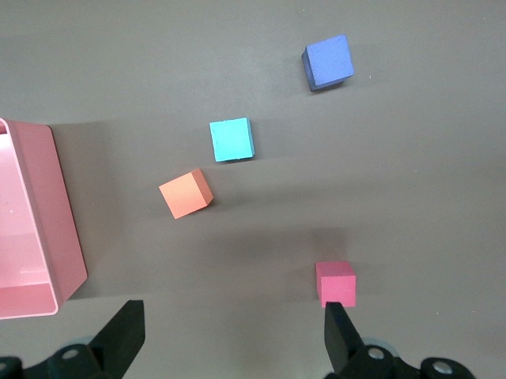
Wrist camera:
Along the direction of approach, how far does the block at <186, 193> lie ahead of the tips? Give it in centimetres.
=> ~32.9 centimetres
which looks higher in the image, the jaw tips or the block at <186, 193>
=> the block at <186, 193>
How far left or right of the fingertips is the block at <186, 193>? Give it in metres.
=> 0.100 metres left
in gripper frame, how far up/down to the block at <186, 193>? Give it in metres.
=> 0.032 metres up
